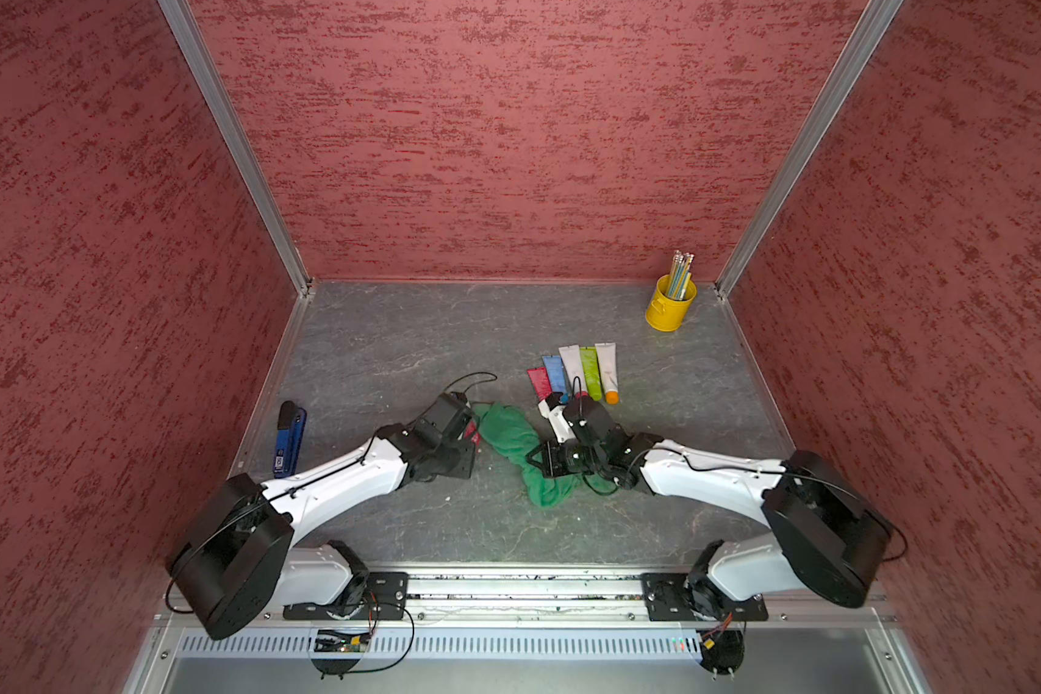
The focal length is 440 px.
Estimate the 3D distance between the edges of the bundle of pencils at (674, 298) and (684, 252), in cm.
11.2
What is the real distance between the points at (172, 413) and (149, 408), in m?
0.058
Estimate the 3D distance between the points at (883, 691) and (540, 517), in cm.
58.0
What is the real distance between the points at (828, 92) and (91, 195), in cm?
126.0
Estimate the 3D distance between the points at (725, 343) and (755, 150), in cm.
45.3
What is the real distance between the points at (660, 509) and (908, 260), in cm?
59.8
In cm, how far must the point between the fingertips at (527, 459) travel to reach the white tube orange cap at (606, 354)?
35.6
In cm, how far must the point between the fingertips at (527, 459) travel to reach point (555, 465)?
10.4
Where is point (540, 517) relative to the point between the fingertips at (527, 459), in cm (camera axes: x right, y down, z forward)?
2.3, 10.3, -2.3
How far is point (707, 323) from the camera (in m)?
1.157
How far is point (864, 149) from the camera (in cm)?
80.5
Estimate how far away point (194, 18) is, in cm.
77.5
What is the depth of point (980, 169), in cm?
61.3
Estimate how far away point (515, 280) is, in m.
1.268
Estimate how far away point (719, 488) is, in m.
0.522
